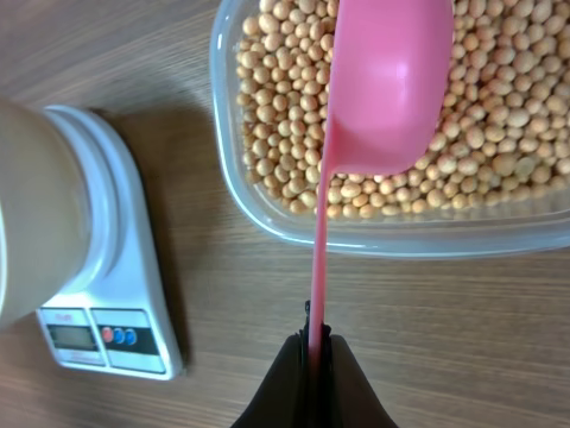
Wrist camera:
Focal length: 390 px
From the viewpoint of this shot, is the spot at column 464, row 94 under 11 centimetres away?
No.
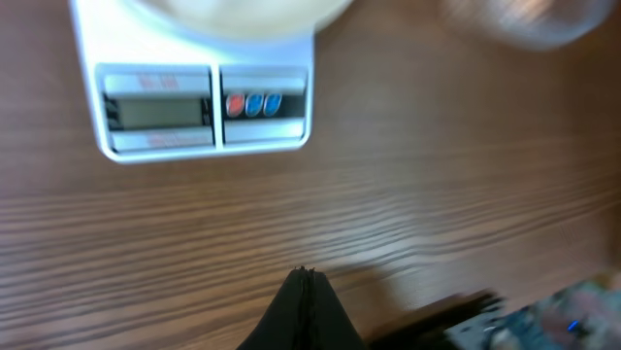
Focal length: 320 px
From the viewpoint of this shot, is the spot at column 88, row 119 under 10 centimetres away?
No.
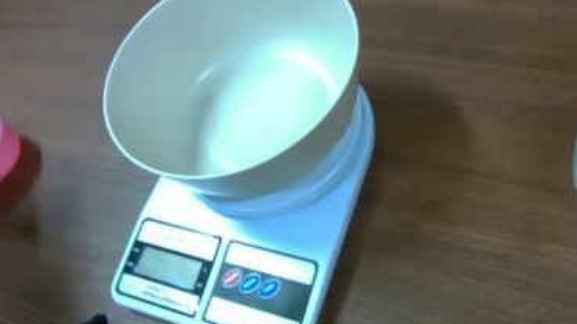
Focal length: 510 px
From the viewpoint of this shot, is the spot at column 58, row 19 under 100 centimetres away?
Yes.
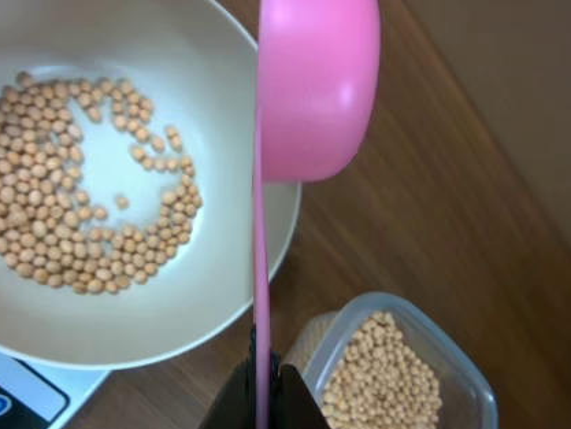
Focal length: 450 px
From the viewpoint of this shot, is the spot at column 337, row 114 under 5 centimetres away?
No.
